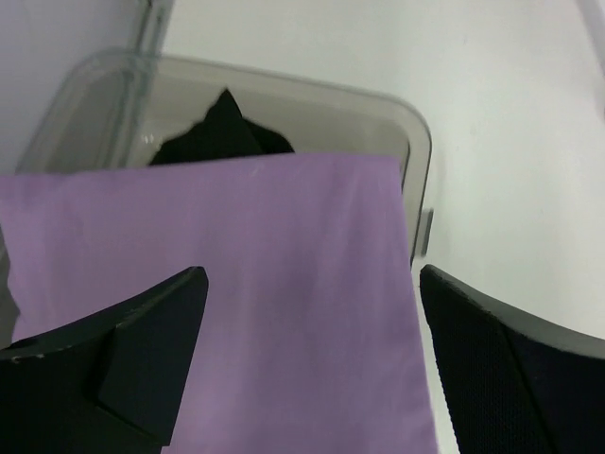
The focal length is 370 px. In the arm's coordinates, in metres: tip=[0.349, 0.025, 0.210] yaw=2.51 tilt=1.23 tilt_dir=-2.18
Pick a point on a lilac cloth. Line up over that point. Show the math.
Lilac cloth: pixel (307, 366)
Going straight down, the gripper lands at: (318, 309)
Error right in the image ~ -0.008 m
Error up in the image ~ -0.035 m
Image right, in the arm's axes = (cos(yaw), sin(yaw)) = (cos(2.51), sin(2.51)) = (-0.807, 0.590)
Image up, in the arm's axes = (-sin(yaw), cos(yaw)) = (-0.590, -0.807)
Move = error right * image right + error up * image up = -0.008 * (-0.807, 0.590) + (-0.035) * (-0.590, -0.807) = (0.027, 0.024) m
New position = tip + move = (0.349, 0.025) + (0.027, 0.024) = (0.376, 0.049) m
Length of the move = sqrt(0.027**2 + 0.024**2) = 0.036 m
Lined up before the move (within 0.02 m)? 0.036 >= 0.02, so no
